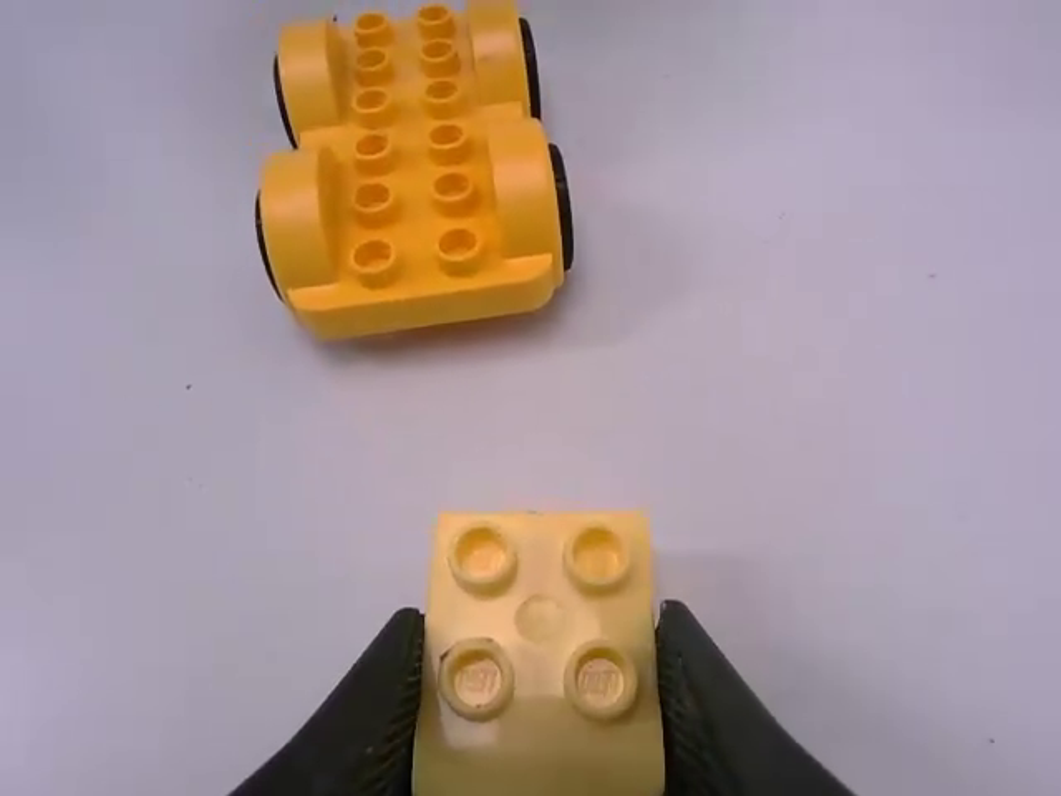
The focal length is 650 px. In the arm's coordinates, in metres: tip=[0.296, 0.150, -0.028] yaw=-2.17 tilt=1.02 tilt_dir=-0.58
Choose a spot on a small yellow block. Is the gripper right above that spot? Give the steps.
Small yellow block: pixel (539, 737)
Spot straight below the gripper: (537, 644)
Gap right in the image ≈ 0.000 m
Gap up in the image ≈ -0.013 m
Image right, in the arm's axes = (cos(yaw), sin(yaw)) = (cos(-2.17), sin(-2.17)) = (-0.564, -0.826)
Image up, in the arm's axes = (-sin(yaw), cos(yaw)) = (0.826, -0.564)
Move = gap right * image right + gap up * image up = 0.000 * (-0.564, -0.826) + (-0.013) * (0.826, -0.564) = (-0.011, 0.007) m
Target = tip + move = (0.296, 0.150) + (-0.011, 0.007) = (0.285, 0.157) m
Distance to move = sqrt((-0.011)^2 + 0.007^2) = 0.013 m
Lined up (within 0.02 m)? 0.013 < 0.02, so yes
